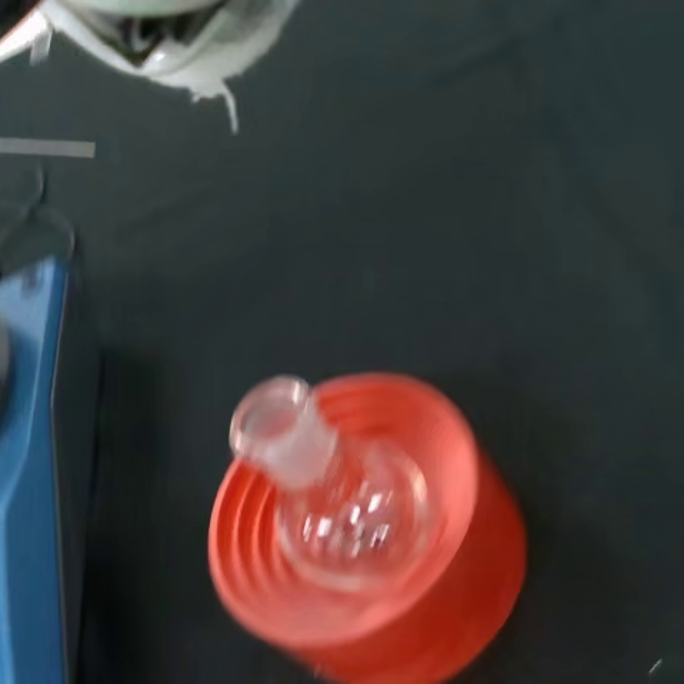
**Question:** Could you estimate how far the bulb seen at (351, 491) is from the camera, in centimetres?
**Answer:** 26.6 cm.

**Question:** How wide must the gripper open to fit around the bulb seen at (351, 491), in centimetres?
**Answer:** 4.3 cm.

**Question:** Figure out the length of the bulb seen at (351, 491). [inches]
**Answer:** 2.8 in.

